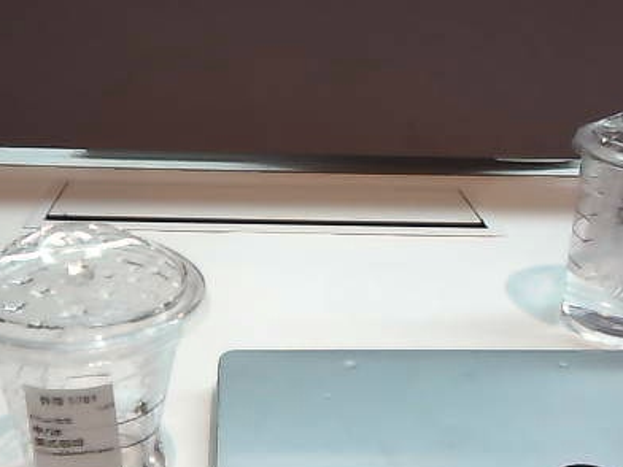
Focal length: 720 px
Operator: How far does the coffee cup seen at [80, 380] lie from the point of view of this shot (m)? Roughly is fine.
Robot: 0.25 m
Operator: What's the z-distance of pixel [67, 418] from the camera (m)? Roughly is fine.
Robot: 0.25 m
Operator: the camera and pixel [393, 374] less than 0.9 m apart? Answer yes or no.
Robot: Yes
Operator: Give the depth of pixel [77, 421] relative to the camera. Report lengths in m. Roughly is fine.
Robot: 0.26 m
